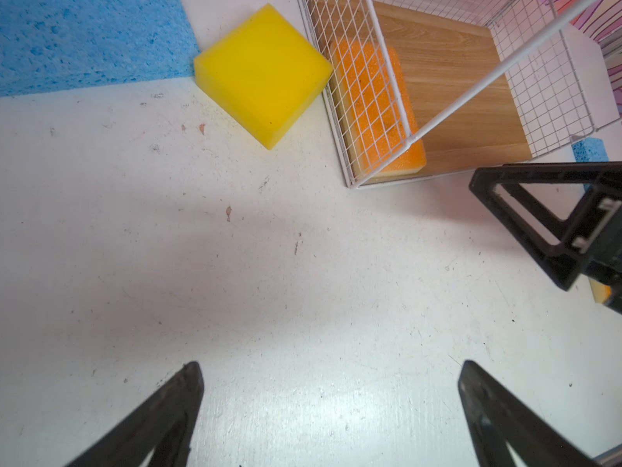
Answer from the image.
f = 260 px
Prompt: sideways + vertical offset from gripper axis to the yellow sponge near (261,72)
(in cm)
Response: Left: 4.9 centimeters, then up: 9.9 centimeters

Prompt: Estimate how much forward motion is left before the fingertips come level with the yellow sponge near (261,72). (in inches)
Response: 6.5 inches

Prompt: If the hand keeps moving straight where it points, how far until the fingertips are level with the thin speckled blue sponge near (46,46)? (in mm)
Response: 126 millimeters

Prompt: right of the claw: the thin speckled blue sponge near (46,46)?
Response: No

